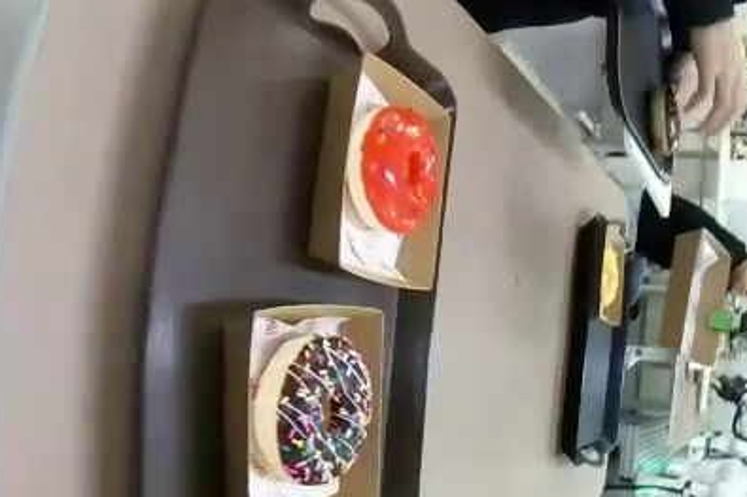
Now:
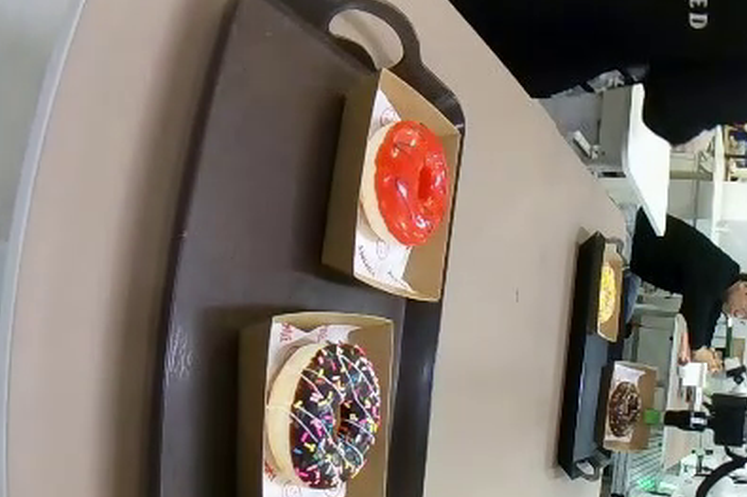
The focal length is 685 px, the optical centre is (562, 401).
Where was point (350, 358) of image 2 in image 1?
[338, 351]
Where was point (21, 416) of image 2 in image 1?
[0, 421]
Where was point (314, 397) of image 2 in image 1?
[301, 393]
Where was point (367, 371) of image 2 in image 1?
[357, 364]
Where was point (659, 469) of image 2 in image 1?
[666, 452]
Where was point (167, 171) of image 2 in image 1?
[144, 166]
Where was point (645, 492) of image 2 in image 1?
[653, 475]
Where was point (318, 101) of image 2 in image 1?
[302, 89]
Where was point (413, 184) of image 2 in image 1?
[401, 170]
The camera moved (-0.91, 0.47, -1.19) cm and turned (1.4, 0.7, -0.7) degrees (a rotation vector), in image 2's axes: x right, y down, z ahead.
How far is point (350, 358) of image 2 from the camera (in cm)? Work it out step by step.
Same point in image 1: (338, 351)
Lens distortion: too large to triangulate
Estimated depth ≈ 41.6 cm
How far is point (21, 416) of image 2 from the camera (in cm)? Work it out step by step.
Same point in image 1: (0, 421)
Lens distortion: too large to triangulate
Estimated depth ≈ 23.2 cm
